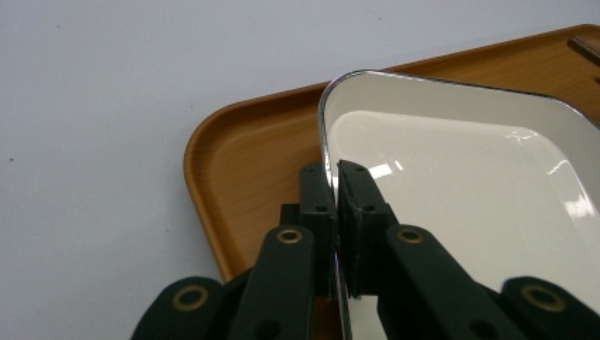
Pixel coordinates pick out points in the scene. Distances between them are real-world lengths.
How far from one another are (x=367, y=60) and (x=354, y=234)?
155 mm

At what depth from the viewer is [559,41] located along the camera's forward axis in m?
0.26

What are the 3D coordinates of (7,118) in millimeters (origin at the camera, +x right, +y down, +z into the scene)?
(-128, -22, 133)

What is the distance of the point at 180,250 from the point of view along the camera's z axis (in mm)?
115

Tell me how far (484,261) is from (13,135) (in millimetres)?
202

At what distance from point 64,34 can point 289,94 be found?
13.1 centimetres

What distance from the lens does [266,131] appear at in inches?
5.91

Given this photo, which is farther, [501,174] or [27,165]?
[501,174]

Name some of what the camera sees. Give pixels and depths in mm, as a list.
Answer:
- plate (467, 206): 145 mm
- tray (232, 176): 133 mm

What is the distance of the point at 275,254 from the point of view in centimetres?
6.5

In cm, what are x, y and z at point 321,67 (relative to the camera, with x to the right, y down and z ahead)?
(1.3, -6.4, 19.1)

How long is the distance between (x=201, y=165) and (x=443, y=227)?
0.11 meters

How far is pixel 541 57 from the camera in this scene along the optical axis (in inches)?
9.56

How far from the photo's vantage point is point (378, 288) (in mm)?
78

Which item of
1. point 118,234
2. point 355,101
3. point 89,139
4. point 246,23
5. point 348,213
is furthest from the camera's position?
point 246,23

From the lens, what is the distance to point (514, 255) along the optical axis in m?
0.13

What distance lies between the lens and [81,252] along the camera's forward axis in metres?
0.11

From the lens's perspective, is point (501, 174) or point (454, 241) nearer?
point (454, 241)
